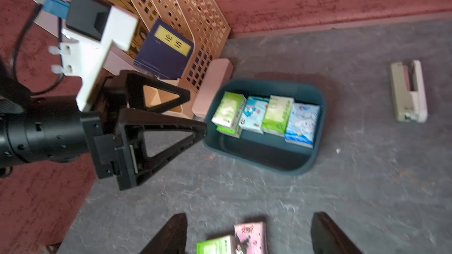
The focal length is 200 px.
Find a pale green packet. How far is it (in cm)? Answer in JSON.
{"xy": [278, 113], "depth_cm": 40.4}
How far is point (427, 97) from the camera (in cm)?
33.4
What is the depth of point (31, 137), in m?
0.17
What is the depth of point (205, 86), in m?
0.54
